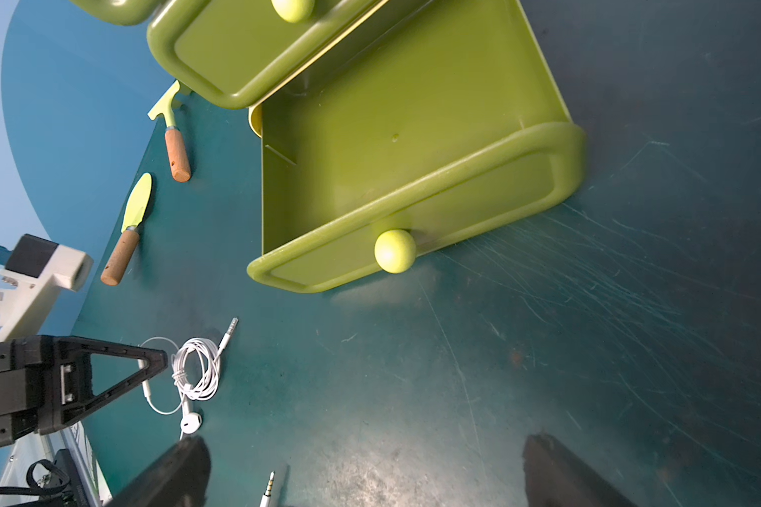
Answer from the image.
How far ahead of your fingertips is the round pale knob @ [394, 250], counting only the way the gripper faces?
10.7 centimetres

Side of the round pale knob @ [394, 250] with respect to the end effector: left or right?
right

